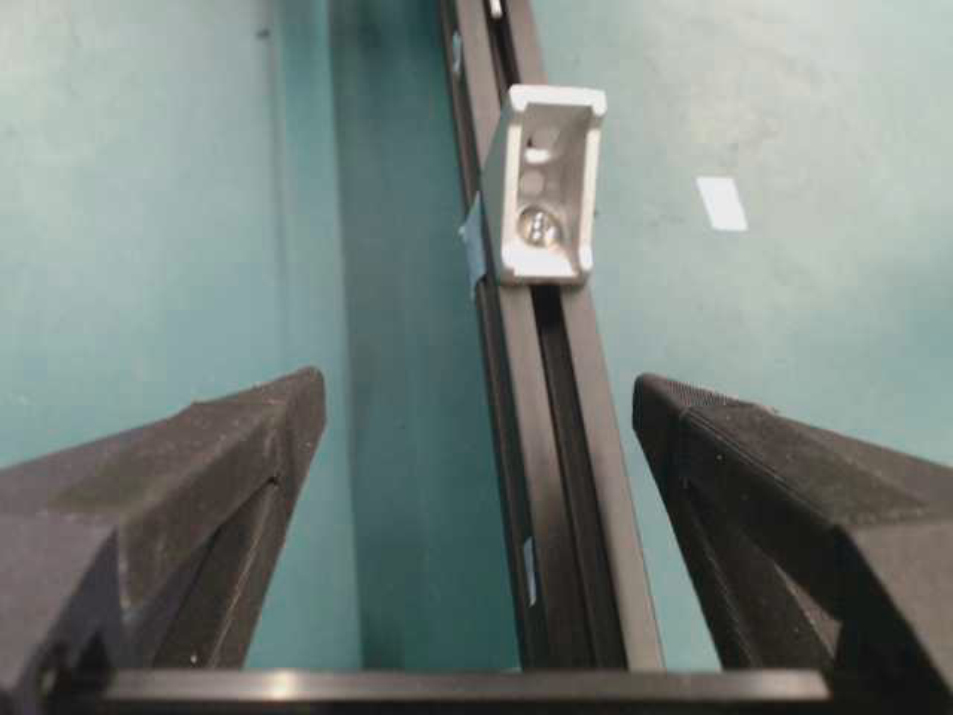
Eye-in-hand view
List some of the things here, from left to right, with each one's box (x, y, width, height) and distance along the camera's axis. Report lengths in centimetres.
blue tape piece: [460, 192, 25, 106], 20.9 cm
silver metal bracket: [481, 85, 125, 200], 19.4 cm
metal screw: [518, 207, 43, 40], 19.2 cm
white paper piece: [697, 177, 51, 55], 26.1 cm

